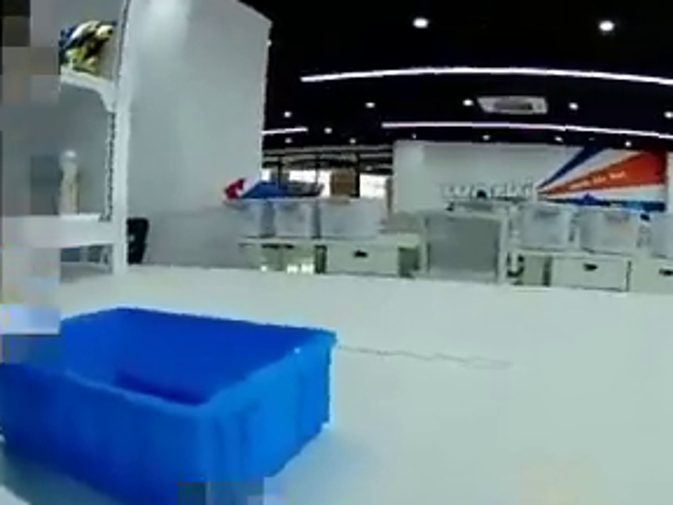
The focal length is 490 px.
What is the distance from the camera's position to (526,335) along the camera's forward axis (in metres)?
0.62

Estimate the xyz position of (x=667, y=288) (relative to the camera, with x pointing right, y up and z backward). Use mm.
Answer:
(1572, -148, -1975)

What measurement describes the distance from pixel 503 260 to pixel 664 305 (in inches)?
57.30

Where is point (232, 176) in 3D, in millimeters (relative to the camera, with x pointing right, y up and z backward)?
(-693, 508, -3214)

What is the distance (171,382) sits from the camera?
402 mm

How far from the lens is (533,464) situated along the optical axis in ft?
0.93

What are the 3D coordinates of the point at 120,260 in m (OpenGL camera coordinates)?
(-0.607, -0.014, -1.292)

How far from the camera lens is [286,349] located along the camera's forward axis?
0.36 meters

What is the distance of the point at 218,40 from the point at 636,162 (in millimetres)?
4435

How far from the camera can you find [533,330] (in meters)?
0.65

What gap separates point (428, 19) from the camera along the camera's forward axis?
4076mm

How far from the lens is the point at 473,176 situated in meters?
5.06

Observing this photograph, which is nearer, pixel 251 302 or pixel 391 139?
pixel 251 302

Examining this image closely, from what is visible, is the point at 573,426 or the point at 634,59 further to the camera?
the point at 634,59

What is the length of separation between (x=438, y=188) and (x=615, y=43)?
2417mm

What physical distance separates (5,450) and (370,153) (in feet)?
16.56

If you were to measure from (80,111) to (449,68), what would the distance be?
14.031 ft

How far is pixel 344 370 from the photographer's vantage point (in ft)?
1.63

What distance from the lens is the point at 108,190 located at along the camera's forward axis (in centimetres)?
124.3

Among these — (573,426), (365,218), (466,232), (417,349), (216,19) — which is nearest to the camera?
(573,426)

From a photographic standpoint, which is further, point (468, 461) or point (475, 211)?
point (475, 211)

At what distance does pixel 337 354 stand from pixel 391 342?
85 millimetres

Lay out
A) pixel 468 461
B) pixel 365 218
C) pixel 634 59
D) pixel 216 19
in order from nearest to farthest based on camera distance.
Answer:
1. pixel 468 461
2. pixel 365 218
3. pixel 216 19
4. pixel 634 59
